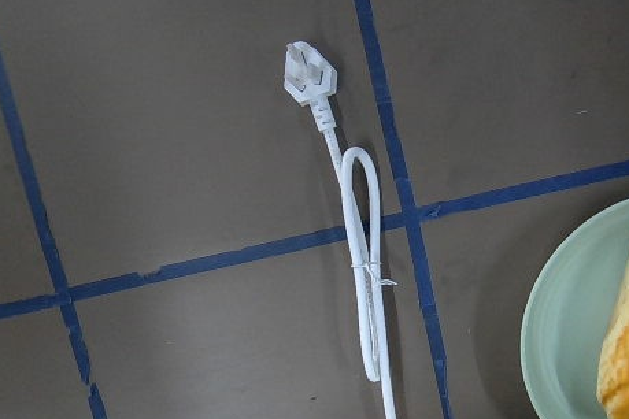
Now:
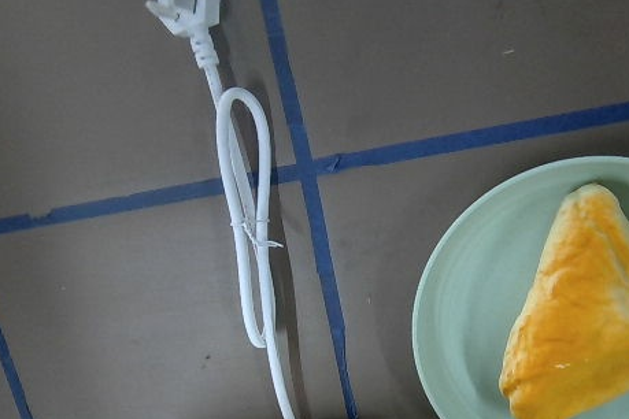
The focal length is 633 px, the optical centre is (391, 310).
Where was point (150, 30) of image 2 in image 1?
[267, 103]
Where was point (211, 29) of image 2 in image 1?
[329, 98]
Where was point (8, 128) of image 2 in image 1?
[122, 192]
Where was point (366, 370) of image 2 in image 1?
[466, 396]
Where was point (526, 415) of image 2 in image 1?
[626, 417]
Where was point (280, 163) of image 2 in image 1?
[387, 212]
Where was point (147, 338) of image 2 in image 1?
[253, 385]
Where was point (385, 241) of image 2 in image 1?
[482, 276]
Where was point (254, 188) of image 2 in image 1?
[367, 234]
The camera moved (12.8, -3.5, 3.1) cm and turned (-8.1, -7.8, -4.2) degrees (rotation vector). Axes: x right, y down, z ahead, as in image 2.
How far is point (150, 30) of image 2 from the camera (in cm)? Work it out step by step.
Same point in image 1: (267, 103)
Lens distortion: small
Without the rotation = (267, 103) rotated by (8.1, 7.8, 4.2) degrees = (369, -3)
Parallax in x = 369 - 150 = 219 px
Pixels from centre = 369 - 391 = -22 px
Depth = (focal length * move right - pixels from centre * move ahead) / parallax = (633 * 12.8 - (-22) * 3.1) / 219 = (8102.4 - (-68.2)) / 219 = 8170.6 / 219 = 37.3 cm
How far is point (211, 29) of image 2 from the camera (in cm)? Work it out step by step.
Same point in image 1: (329, 98)
Lens distortion: small
Without the rotation = (329, 98) rotated by (8.1, 7.8, 4.2) degrees = (434, -8)
Parallax in x = 434 - 211 = 223 px
Pixels from centre = 434 - 391 = 43 px
Depth = (focal length * move right - pixels from centre * move ahead) / parallax = (633 * 12.8 - 43 * 3.1) / 223 = (8102.4 - 133.3) / 223 = 7969.1 / 223 = 35.7 cm
